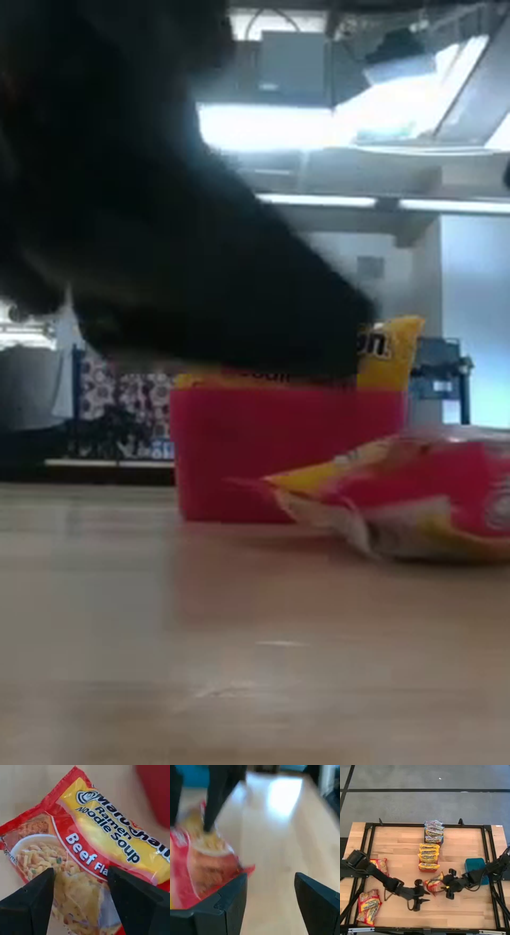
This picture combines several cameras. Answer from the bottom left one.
| Euclidean pixel (133, 869)–the packet at (80, 889) | 1.5 inches |
| direct distance pixel (59, 831)–pixel (159, 907) | 3.1 inches |
| Euclidean distance pixel (159, 859) to pixel (58, 790) | 3.7 inches |
